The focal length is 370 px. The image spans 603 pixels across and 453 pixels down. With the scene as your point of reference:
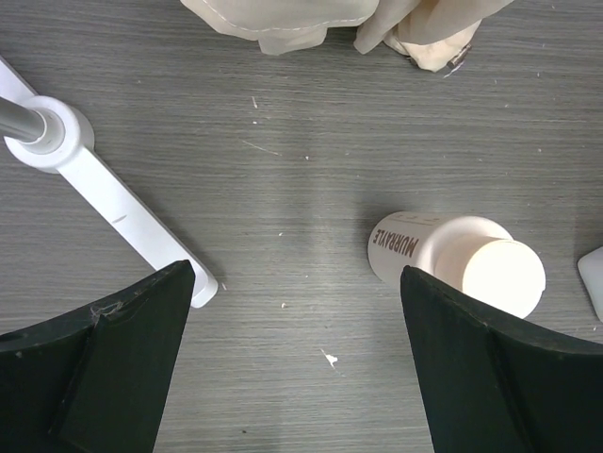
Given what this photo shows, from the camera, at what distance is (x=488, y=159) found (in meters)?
0.346

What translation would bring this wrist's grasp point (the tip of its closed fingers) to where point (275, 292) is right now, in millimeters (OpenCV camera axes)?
(-21, 41, 188)

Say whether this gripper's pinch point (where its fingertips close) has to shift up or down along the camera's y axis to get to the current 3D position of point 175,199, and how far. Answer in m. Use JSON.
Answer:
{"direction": "up", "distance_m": 0.042}

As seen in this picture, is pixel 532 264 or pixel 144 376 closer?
pixel 144 376

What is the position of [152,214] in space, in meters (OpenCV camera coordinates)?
(-0.126, -0.011, 0.310)

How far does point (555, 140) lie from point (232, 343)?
1.185 ft

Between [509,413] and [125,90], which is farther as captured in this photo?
[125,90]

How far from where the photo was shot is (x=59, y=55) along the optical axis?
310 mm

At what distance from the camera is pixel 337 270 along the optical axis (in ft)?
1.119

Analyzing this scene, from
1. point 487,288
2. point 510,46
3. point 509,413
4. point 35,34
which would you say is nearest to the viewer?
point 509,413

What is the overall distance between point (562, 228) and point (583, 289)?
0.065 m

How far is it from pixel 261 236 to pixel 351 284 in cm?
9.5

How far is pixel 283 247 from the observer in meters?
0.336

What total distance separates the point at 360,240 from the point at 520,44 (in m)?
0.237

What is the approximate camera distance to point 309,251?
33.8cm

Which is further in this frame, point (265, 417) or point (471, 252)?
point (265, 417)

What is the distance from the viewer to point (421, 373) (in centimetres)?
12.5

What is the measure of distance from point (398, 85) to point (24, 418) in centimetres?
34.5

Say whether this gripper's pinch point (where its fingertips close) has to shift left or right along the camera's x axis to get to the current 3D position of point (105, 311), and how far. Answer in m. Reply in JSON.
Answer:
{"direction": "left", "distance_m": 0.046}

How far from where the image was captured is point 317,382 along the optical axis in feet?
1.137

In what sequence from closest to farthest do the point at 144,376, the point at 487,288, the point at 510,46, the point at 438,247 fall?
the point at 144,376, the point at 487,288, the point at 438,247, the point at 510,46

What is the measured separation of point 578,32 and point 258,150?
1.055 ft

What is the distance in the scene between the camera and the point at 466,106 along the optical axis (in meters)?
0.341

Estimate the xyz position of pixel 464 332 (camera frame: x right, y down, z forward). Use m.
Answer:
(0.042, 0.027, 0.094)

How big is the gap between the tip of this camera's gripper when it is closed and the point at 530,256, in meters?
0.129

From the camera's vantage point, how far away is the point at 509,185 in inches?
13.74

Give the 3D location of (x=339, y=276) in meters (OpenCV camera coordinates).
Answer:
(0.035, 0.045, 0.342)
